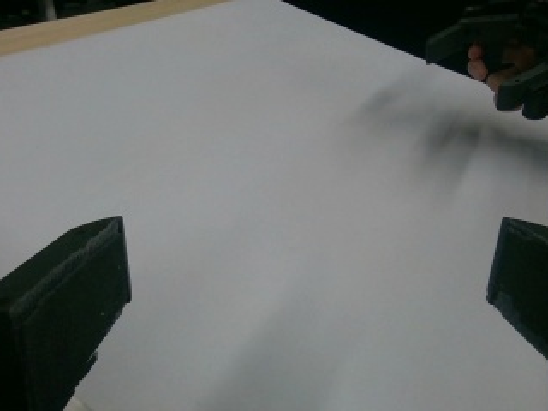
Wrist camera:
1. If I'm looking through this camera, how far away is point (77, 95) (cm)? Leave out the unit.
33.2
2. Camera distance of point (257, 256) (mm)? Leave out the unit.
245
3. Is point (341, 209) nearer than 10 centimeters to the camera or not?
no
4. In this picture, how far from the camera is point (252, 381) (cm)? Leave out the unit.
18.9
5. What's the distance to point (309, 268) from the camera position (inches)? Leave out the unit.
9.7
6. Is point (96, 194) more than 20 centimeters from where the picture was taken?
yes
